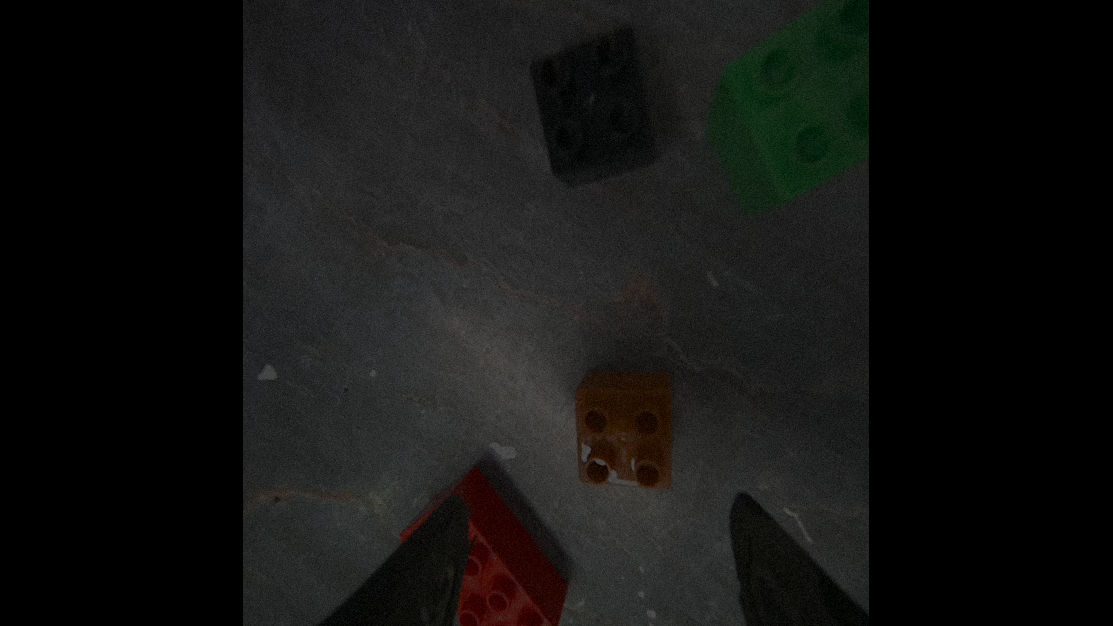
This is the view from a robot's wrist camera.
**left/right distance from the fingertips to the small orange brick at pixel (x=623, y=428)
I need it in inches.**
0.3 inches to the right

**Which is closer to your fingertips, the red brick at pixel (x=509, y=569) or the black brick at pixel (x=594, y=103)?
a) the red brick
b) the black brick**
a)

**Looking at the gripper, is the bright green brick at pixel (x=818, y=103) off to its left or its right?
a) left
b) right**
b)

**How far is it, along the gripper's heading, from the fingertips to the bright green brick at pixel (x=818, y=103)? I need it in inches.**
0.9 inches

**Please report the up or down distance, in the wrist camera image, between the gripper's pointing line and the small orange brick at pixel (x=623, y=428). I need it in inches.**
0.2 inches up

